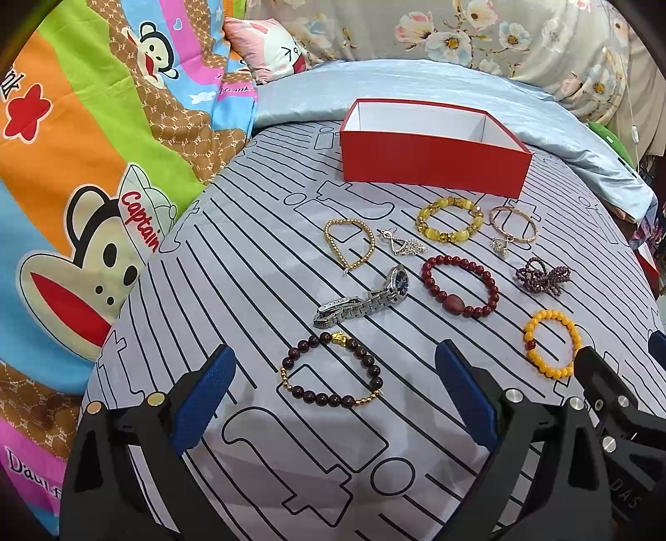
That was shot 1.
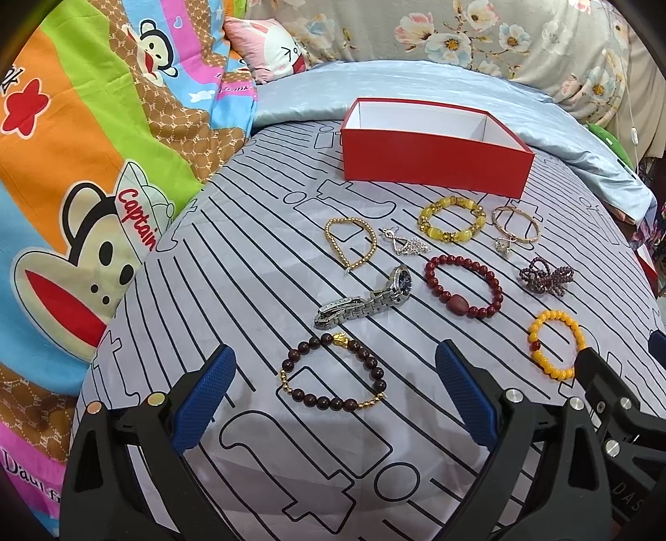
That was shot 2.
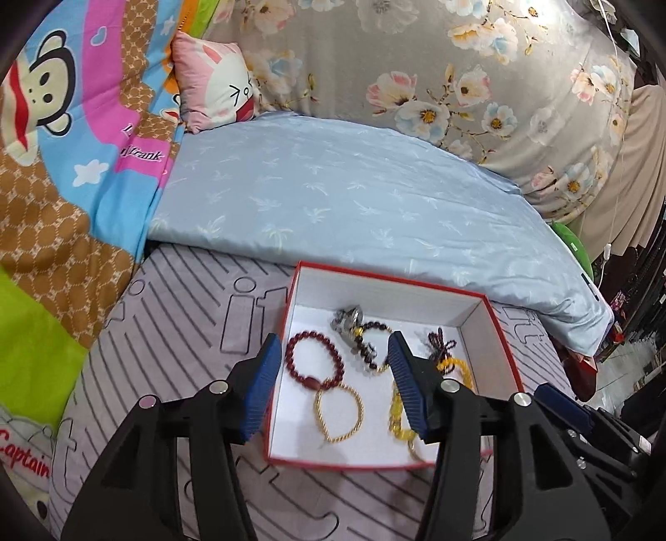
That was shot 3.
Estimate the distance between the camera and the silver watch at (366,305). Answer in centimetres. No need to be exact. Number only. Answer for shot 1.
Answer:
18
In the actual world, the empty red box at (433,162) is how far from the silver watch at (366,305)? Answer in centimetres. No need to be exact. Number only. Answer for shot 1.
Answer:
18
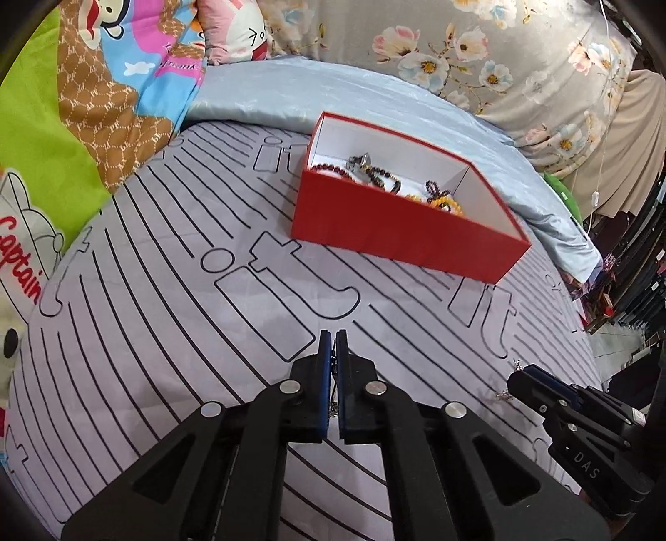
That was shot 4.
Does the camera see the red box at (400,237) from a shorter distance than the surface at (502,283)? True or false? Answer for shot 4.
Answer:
true
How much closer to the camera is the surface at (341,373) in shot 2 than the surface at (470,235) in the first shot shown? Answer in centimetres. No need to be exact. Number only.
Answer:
7
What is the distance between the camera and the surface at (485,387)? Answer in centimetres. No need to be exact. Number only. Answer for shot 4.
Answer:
17
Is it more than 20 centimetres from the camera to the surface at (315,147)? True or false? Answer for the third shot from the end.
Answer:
true
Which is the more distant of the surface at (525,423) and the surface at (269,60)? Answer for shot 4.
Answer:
surface at (269,60)
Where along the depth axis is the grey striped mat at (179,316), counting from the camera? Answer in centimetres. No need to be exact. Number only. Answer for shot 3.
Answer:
23
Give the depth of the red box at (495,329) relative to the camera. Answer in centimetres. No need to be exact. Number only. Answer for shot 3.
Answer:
24
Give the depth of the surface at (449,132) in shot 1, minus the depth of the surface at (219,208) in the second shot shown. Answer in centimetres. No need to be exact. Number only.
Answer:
8
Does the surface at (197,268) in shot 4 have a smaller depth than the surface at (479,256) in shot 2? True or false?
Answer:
true
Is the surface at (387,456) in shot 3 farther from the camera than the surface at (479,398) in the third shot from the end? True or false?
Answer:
true
